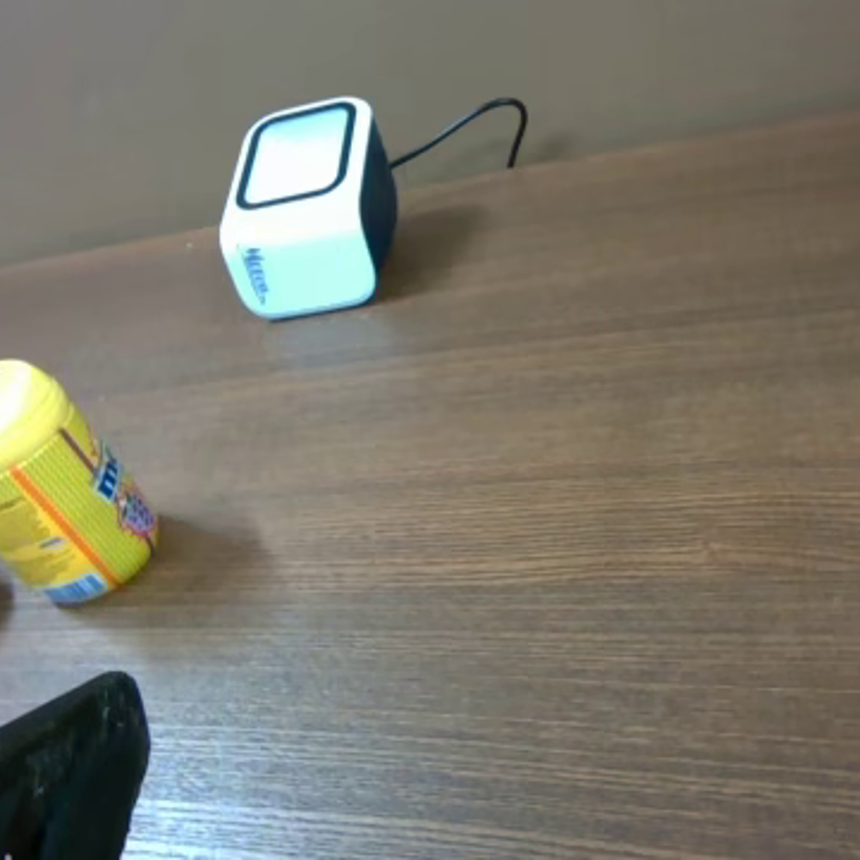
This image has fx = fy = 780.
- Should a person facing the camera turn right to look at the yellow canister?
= yes
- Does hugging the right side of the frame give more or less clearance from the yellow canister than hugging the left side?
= more
